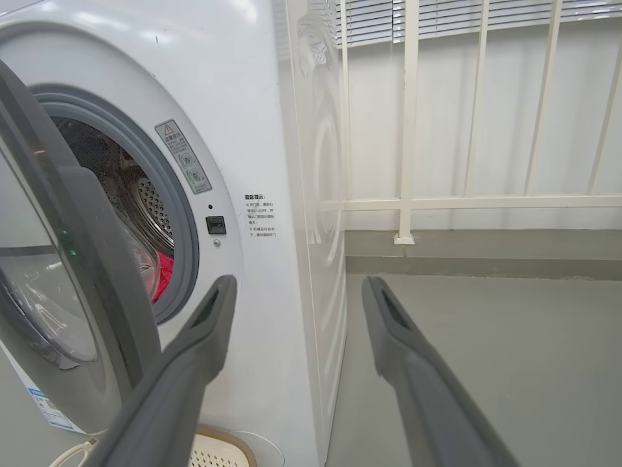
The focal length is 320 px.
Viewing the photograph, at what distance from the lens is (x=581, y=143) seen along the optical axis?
975 mm

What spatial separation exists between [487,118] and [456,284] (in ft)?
1.69

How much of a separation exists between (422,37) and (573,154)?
1.901 ft

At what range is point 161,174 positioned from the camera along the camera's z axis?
33.7cm

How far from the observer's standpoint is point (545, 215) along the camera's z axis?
1.10 metres

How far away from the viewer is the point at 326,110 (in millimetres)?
462

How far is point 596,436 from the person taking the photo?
1.746ft

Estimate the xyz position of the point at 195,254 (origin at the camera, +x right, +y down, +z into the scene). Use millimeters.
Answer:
(-141, 26, 375)

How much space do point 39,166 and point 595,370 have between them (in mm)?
932

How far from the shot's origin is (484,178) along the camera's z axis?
1.06 metres

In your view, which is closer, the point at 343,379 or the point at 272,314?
the point at 272,314

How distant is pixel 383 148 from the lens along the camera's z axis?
1.06m

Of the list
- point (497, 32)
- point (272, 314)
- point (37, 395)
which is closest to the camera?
point (272, 314)

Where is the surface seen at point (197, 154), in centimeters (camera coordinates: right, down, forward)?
(-12.0, -8.3, 32.3)

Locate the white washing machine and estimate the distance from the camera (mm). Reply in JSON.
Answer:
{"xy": [258, 117], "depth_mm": 281}

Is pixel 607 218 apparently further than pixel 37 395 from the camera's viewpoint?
Yes

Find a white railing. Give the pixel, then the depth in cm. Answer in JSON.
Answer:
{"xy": [490, 202], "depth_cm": 103.2}

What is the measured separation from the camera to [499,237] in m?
1.11

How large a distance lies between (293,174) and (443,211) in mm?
969
